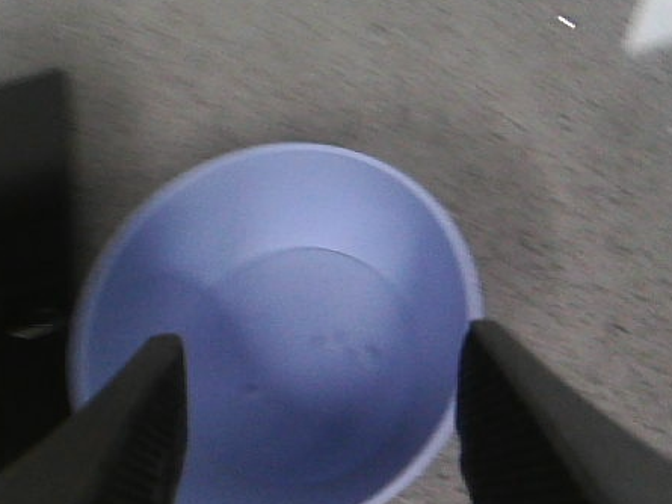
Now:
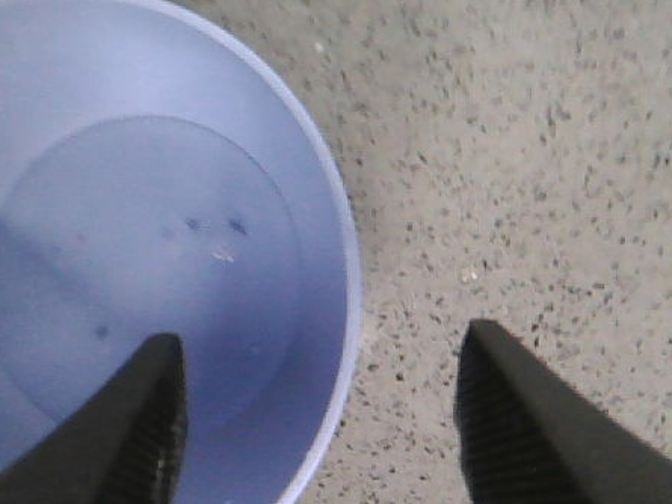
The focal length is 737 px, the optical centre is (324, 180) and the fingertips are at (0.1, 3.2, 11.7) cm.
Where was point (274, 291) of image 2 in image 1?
[386, 399]
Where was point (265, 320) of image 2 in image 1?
[374, 414]
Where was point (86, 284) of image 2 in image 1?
[252, 353]
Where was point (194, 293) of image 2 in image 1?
[325, 384]
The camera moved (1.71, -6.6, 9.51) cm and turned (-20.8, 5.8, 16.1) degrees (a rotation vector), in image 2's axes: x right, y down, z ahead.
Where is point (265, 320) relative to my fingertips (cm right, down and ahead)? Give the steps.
Same point in image 1: (374, 414)
Lens distortion: small
Without the rotation = (374, 414) rotated by (20.8, -5.8, -16.1) degrees = (322, 130)
Disparity in y = 130 - 320 = -190 px
Pixels from centre = 130 - 180 = -50 px
Depth = (focal length * move down - pixels from centre * move ahead) / disparity = (737 * (-6.6) - (-50) * 9.51) / (-190) = (-4864.2 - (-475.5)) / (-190) = -4388.7 / (-190) = 23.1 cm
Right of the camera = (x - centre x) * depth / focal length = (265 - 324) * 23.1 / 737 = -1.8 cm
Down from the camera = (y - centre y) * depth / focal length = (320 - 180) * 23.1 / 737 = 4.4 cm
Offset = (right, down, depth) - fingertips = (-1.8, 4.4, 23.1) - (0.1, 3.2, 11.7) = (-1.9, 1.2, 11.4) cm
Between the fingers? no
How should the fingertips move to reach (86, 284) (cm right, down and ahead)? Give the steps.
Same point in image 1: (252, 353)
Lens distortion: small
Without the rotation = (252, 353) rotated by (20.8, -5.8, -16.1) degrees = (192, 109)
Disparity in y = 109 - 284 = -175 px
Pixels from centre = 109 - 180 = -71 px
Depth = (focal length * move down - pixels from centre * move ahead) / disparity = (737 * (-6.6) - (-71) * 9.51) / (-175) = (-4864.2 - (-675.21)) / (-175) = -4188.99 / (-175) = 23.9 cm
Right of the camera = (x - centre x) * depth / focal length = (86 - 324) * 23.9 / 737 = -7.7 cm
Down from the camera = (y - centre y) * depth / focal length = (284 - 180) * 23.9 / 737 = 3.4 cm
Offset = (right, down, depth) - fingertips = (-7.7, 3.4, 23.9) - (0.1, 3.2, 11.7) = (-7.8, 0.2, 12.2) cm
Between the fingers? no
